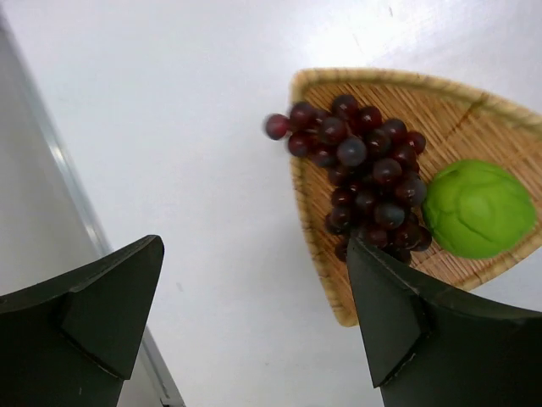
How far in front of the tool tip does the tan wicker fruit bowl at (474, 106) sit along the approach axis, ignoring sideways offset, in cm? Answer: It's 12.8 centimeters.
How deep is the round green fruit relative to the fingertips, in the gripper's pointing direction, in cm? Answer: Approximately 5.5 centimeters.
How far should the hand move laterally to line up with the round green fruit, in cm? Answer: Roughly 14.6 centimeters right.
